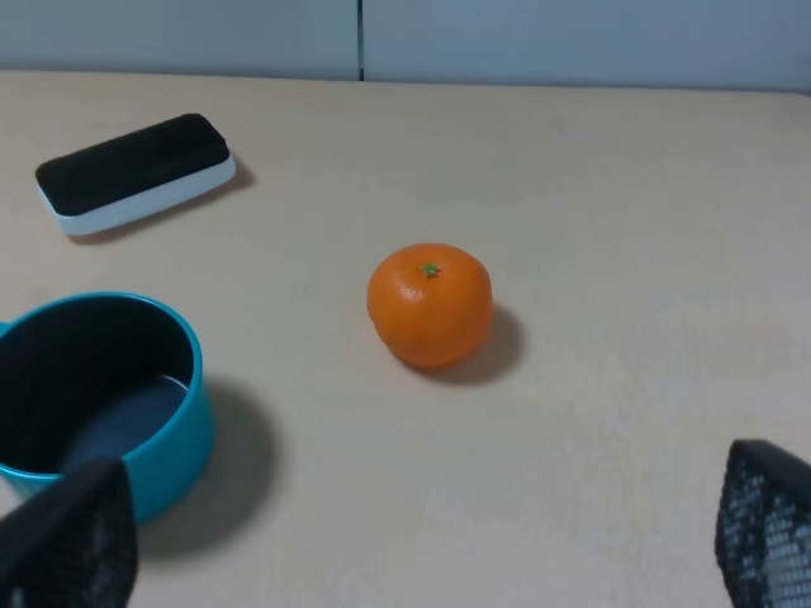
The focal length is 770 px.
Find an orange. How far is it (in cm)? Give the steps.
Pixel: (431, 304)
Endpoints: (429, 243), (429, 370)
Apparent size = 370 - 243 = 127 px
Physical size ~ 7.6 cm
Depth = focal length * physical size / apparent size = 770 * 7.6 / 127 = 46.1 cm
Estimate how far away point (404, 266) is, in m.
0.450
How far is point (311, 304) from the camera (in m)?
0.503
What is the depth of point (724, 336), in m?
0.487
